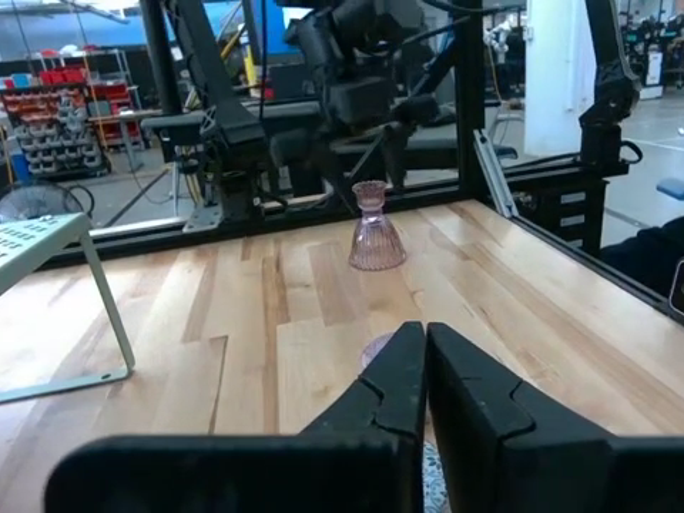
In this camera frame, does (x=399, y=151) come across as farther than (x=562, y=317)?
Yes

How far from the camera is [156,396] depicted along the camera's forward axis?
0.363 meters

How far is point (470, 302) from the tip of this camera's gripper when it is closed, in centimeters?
33.3

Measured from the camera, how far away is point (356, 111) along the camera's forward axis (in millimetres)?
451

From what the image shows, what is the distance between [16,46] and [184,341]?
4.336 metres

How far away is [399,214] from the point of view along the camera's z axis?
0.705m

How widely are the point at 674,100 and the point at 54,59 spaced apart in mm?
5261

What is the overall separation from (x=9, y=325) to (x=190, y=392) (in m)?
0.287

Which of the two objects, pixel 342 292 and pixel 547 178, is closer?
pixel 342 292

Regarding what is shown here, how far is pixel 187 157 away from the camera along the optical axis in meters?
0.959

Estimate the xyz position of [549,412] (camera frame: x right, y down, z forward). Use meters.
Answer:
(0.029, 0.022, 0.062)

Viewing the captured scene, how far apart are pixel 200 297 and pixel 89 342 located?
11.3cm

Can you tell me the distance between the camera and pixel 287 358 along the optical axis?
1.266 ft

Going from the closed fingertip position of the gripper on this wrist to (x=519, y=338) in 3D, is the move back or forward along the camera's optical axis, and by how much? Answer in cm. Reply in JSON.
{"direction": "forward", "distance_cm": 25.4}

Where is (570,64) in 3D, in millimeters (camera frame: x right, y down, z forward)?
(1597, -1340, 3085)

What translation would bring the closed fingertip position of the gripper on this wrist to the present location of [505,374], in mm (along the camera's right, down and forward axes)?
(7, 0, -33)

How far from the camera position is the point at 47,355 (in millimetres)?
447

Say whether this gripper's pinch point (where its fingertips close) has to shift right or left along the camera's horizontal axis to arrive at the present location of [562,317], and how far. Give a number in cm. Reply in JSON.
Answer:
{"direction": "right", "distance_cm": 16.9}

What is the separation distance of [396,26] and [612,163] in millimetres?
530

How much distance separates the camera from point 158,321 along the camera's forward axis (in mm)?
481

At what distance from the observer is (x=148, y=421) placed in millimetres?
337

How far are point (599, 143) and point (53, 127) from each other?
427.7cm

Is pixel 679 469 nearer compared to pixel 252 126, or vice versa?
pixel 679 469

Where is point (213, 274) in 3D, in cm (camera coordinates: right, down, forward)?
(-15.5, 2.2, 57.6)

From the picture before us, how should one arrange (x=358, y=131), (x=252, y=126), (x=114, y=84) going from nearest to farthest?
(x=358, y=131) < (x=252, y=126) < (x=114, y=84)

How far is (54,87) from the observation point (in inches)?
152.14

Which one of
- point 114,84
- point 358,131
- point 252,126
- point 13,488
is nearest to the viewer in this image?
point 13,488
